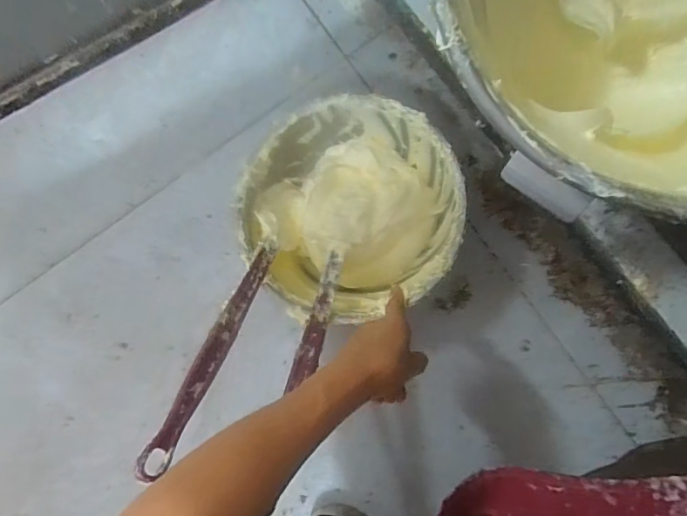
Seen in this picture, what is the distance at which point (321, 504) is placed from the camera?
25.00 inches

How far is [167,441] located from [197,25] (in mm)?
581

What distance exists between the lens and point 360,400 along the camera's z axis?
0.40m

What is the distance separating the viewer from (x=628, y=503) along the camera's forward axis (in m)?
0.29

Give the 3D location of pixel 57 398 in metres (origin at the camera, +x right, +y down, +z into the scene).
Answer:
(-0.423, 0.208, 0.720)

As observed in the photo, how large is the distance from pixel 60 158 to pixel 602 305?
2.689 feet

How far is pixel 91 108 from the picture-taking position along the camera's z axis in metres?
0.76

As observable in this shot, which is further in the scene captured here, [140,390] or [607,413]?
[140,390]

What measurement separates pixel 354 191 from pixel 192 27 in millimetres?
358

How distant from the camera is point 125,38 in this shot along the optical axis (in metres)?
0.57

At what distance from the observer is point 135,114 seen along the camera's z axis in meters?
0.76

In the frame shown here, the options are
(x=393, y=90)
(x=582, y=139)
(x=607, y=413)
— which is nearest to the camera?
(x=582, y=139)

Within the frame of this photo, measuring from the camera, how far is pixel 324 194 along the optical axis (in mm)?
619

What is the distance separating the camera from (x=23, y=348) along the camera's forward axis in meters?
0.73

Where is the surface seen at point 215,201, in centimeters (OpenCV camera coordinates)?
(-18.8, -8.3, 71.9)

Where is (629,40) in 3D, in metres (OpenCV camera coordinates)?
(0.221, -0.168, 0.378)

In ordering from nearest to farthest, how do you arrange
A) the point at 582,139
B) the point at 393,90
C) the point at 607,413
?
the point at 582,139 < the point at 607,413 < the point at 393,90

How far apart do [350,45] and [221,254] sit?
1.176 ft

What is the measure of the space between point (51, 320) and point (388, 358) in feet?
1.86

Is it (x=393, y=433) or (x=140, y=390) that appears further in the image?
(x=140, y=390)

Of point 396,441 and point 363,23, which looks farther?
point 363,23

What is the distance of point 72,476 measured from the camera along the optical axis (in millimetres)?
698

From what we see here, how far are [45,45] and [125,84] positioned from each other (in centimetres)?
20.8
